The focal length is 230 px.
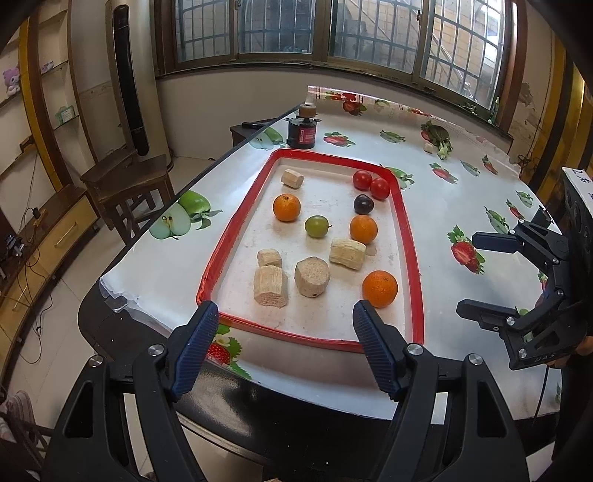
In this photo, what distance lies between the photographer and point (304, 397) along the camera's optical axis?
14.8 centimetres

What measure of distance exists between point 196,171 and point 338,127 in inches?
61.33

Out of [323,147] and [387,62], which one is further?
[387,62]

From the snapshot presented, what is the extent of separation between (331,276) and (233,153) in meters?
0.270

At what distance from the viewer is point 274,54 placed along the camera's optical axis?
1182 mm

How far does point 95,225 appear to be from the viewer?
1.267m

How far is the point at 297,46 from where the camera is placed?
115.9cm

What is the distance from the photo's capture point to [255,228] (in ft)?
0.911

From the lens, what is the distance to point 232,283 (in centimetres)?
22.4

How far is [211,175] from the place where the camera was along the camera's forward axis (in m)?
0.321

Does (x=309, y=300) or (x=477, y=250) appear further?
(x=477, y=250)

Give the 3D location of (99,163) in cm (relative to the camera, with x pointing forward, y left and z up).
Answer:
(105.2, 119.9, 51.6)

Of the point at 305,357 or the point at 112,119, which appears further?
the point at 112,119

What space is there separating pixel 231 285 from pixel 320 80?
1434 mm

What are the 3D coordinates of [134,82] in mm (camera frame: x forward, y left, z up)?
(1069, 1084, 1159)

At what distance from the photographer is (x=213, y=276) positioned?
208 millimetres

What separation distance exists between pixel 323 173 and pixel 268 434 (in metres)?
0.363

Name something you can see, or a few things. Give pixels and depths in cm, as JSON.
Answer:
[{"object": "dark plum", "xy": [363, 204], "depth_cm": 28.9}, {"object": "leafy sprig", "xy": [441, 139], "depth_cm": 52.0}, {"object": "wooden stool", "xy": [126, 185], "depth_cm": 85.4}, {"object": "green fruit", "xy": [317, 226], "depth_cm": 25.8}, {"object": "red-rimmed white tray", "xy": [237, 230], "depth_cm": 25.5}]
